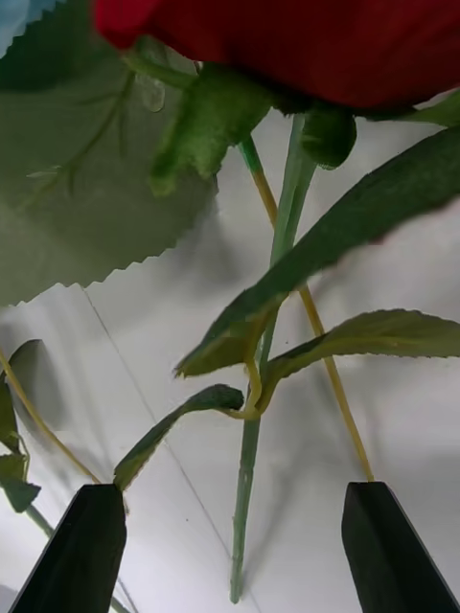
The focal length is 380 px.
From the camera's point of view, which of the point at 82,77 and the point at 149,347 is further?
the point at 149,347

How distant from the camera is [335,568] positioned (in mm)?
161

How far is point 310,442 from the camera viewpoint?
141 mm

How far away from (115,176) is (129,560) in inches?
10.75

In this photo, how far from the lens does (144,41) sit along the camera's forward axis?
107 mm

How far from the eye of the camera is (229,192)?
0.119 metres

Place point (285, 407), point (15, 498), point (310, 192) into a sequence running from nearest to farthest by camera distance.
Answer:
point (310, 192) → point (285, 407) → point (15, 498)

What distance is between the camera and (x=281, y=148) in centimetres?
10.5

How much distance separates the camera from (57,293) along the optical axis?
187 millimetres

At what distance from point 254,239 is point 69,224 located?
0.182ft

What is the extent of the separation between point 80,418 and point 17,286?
0.460 feet

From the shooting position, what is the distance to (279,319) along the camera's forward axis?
12.7cm

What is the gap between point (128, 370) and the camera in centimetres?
18.1

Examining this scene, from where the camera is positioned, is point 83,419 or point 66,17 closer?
point 66,17

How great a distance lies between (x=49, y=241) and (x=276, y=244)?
0.066m

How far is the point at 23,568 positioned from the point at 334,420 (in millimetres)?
484

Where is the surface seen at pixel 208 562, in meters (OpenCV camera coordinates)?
(-0.010, 0.146, 0.213)

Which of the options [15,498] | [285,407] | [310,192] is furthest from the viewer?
[15,498]

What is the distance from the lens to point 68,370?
8.24 inches

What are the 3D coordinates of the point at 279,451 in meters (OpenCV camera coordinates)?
(0.022, 0.058, 0.151)

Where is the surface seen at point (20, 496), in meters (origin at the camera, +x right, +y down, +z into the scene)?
(-0.111, 0.103, 0.202)
